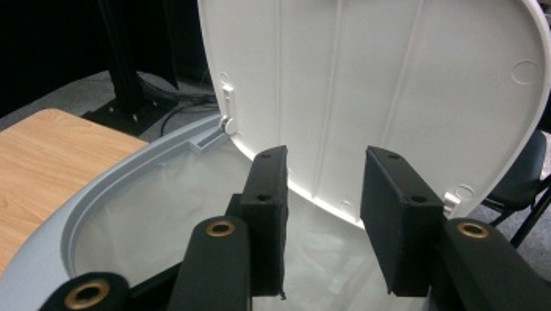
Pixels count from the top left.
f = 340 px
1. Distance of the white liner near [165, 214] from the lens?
24.1 cm
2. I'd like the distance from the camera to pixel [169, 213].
24.5 cm
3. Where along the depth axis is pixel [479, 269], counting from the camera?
5.6 cm
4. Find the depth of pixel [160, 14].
145.3 cm
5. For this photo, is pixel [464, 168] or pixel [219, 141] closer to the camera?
pixel [464, 168]
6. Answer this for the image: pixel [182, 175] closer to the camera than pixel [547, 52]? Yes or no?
no
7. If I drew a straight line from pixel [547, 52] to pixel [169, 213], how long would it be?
22.6 cm
